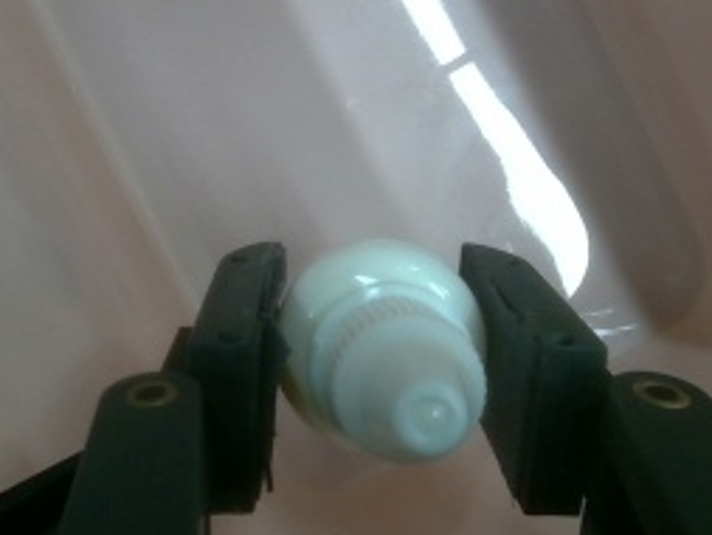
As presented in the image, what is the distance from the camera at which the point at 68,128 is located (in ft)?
0.591

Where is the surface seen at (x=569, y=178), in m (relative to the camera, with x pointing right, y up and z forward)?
(0.063, 0.027, 0.186)

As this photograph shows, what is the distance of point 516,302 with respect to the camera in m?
0.087

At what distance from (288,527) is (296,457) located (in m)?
0.024

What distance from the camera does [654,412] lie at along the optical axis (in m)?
0.069

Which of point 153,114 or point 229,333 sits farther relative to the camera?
point 153,114

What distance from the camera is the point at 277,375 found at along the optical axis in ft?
0.282

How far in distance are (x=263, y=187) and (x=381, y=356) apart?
0.388 feet

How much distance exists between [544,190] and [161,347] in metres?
0.127

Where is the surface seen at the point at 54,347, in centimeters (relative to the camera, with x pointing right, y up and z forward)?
(-9.6, -2.6, 18.8)

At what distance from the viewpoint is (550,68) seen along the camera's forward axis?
182 millimetres

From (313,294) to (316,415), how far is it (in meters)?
0.017

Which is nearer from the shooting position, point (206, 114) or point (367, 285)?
point (367, 285)

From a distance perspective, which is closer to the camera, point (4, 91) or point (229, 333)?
point (229, 333)

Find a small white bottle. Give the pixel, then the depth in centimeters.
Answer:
(384, 347), 7.5 centimeters

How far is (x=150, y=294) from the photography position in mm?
187

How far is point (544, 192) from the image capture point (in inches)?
7.35

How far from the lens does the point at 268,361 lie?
0.269 feet
